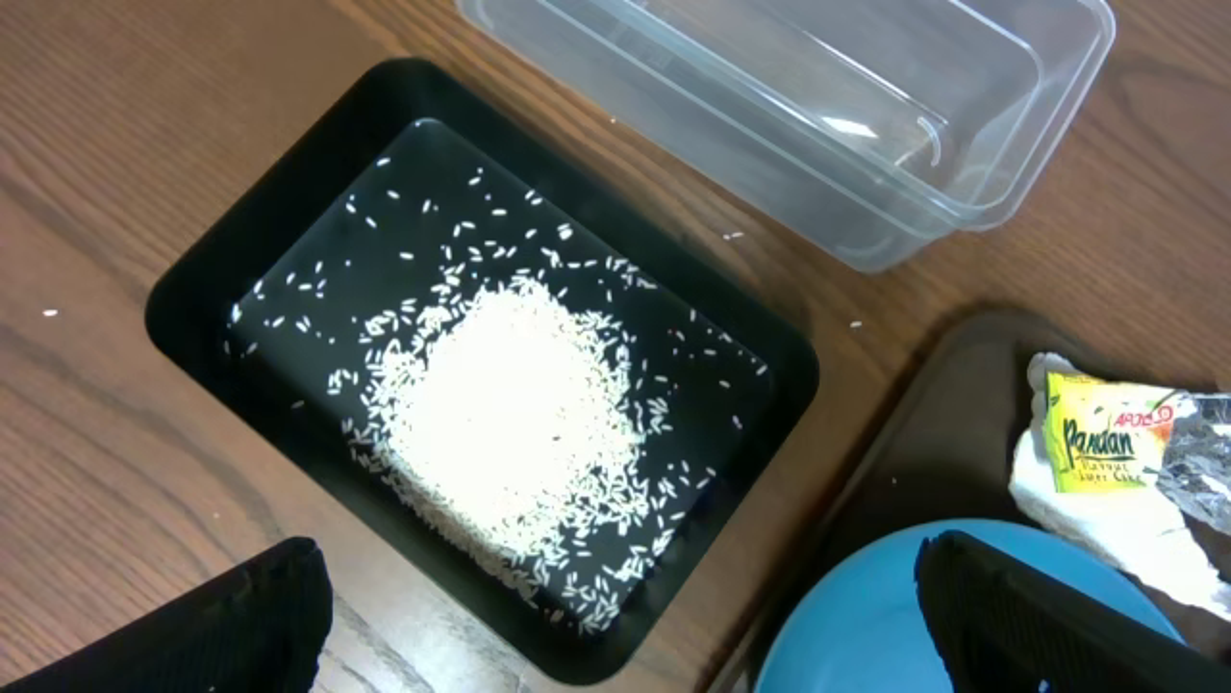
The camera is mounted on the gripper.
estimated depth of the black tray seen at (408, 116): 34.1 centimetres.
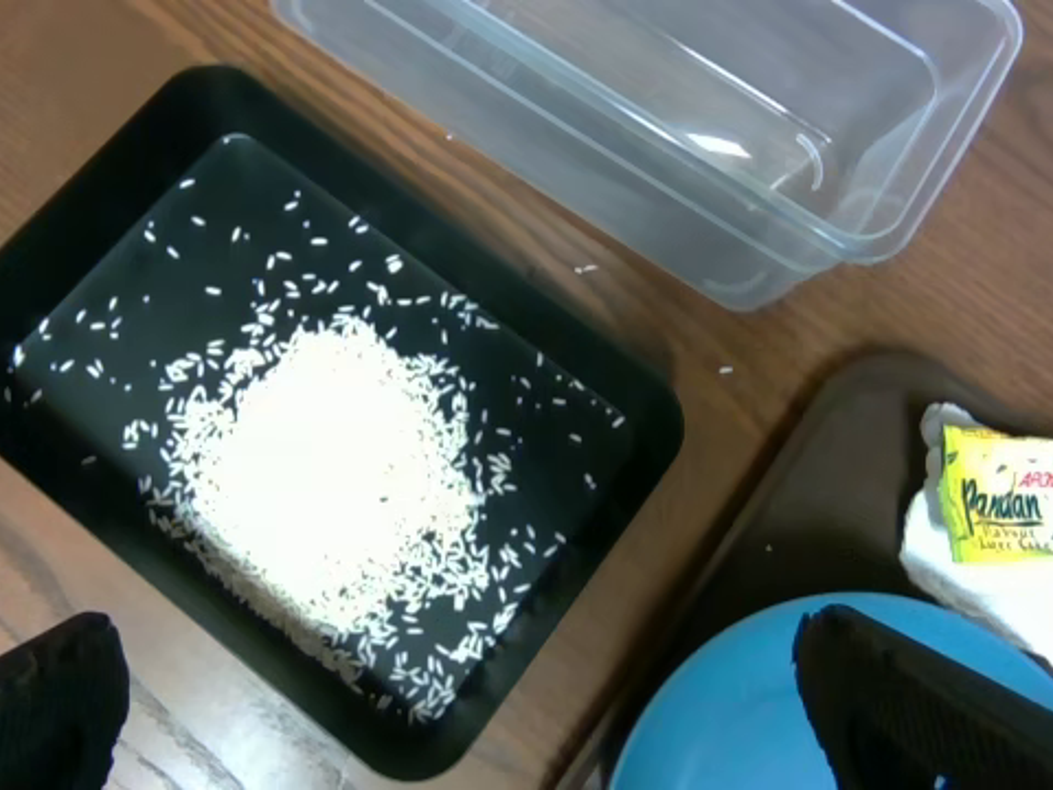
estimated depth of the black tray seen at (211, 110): 33.1 centimetres.
